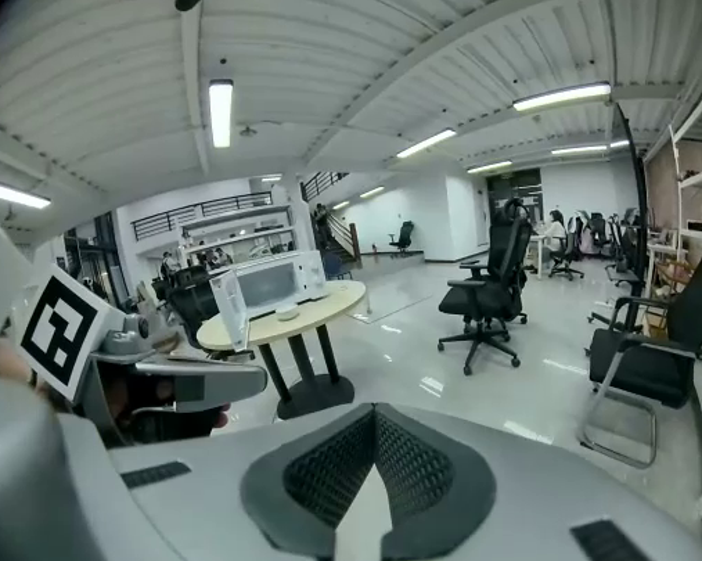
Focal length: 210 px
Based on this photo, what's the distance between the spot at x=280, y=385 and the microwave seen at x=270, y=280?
About 0.81 m.
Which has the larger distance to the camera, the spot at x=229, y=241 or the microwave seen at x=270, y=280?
Looks like the spot at x=229, y=241.
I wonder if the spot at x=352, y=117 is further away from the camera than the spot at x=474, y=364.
Yes.
